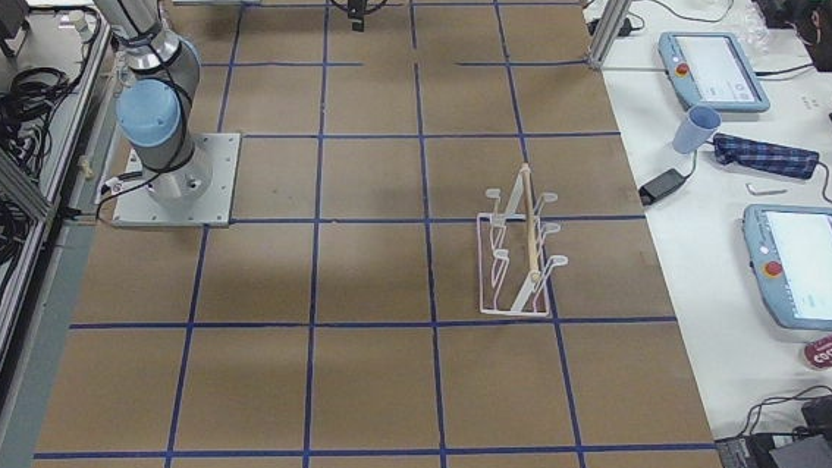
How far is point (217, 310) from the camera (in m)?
1.078
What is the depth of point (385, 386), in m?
1.002
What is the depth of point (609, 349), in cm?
103.1
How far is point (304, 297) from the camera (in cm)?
108.8
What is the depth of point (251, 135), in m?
1.301
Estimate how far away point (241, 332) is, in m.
1.055
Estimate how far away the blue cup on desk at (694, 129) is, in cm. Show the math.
Physical size ≈ 13.0 cm
Opposite edges: (676, 150), (713, 108)
Size in pixels = sqrt((713 - 676)^2 + (150 - 108)^2) = 56 px
Focal length ≈ 540 px
Distance = focal length * physical size / size in pixels = 540 * 13.0 / 56 = 125.4 cm
